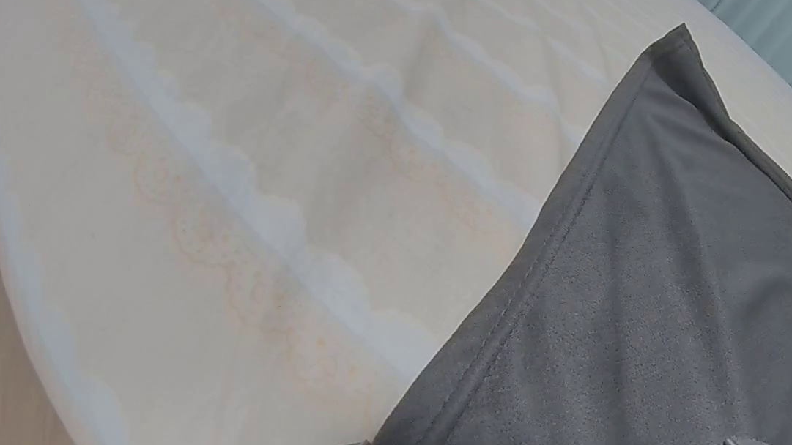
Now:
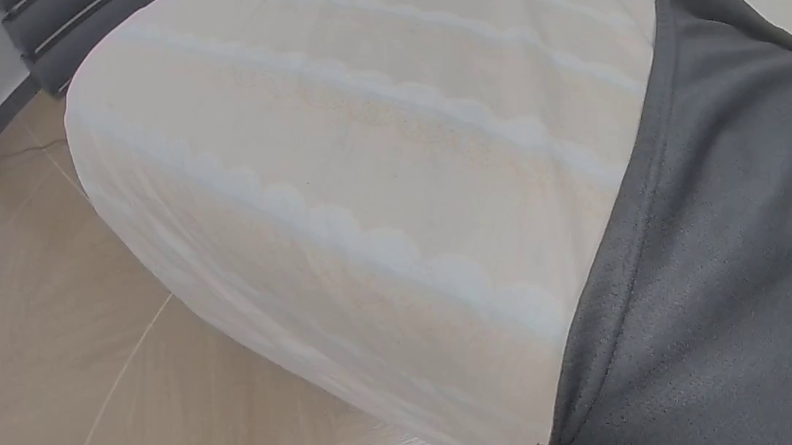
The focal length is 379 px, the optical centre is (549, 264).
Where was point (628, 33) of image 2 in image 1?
[539, 115]
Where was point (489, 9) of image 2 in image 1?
[376, 34]
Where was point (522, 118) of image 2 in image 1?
[290, 198]
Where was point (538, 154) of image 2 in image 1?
[273, 263]
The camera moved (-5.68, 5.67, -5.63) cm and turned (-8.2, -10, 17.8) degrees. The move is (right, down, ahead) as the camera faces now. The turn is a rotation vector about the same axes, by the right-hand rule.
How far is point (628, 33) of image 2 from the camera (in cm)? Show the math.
In image 1: (539, 115)
Lens distortion: too large to triangulate
Depth by eye ≈ 24.0 cm
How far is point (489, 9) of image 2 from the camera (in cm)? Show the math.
In image 1: (376, 34)
Lens distortion: too large to triangulate
Depth by eye ≈ 22.5 cm
